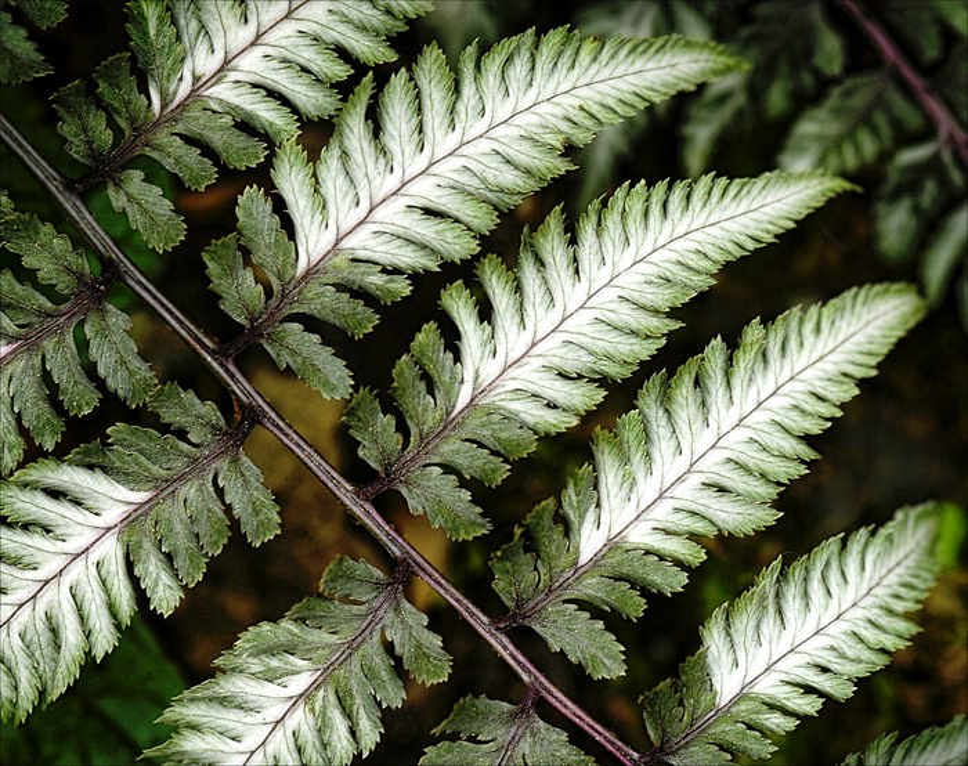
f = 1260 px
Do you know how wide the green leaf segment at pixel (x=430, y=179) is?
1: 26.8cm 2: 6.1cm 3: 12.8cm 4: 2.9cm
4
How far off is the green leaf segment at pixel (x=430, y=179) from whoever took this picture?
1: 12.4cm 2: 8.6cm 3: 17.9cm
3
